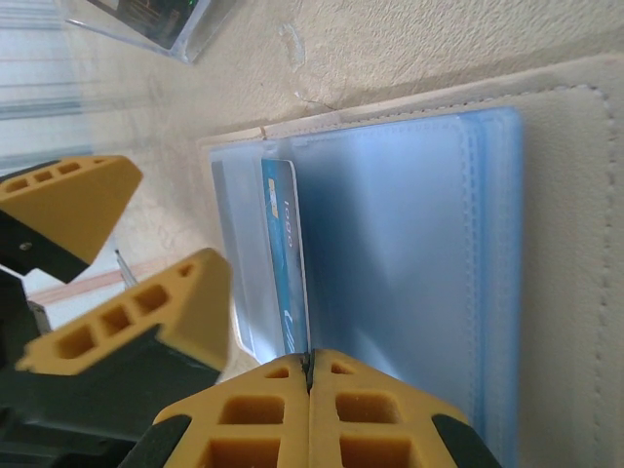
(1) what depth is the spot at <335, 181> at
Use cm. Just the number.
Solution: 10.2
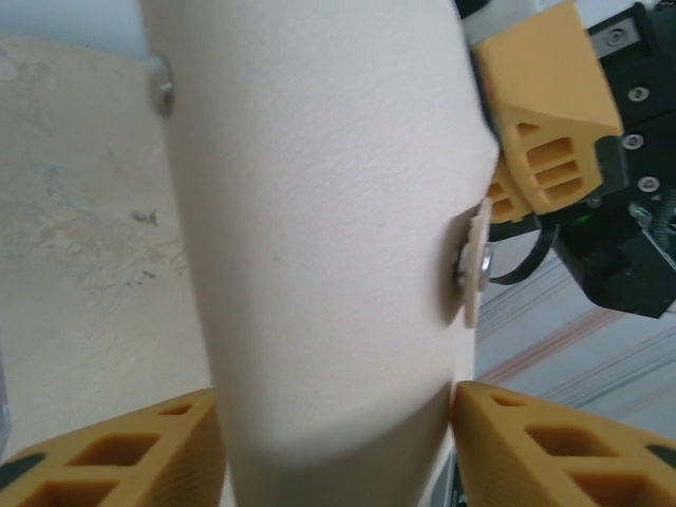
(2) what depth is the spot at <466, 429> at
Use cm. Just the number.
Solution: 7.6
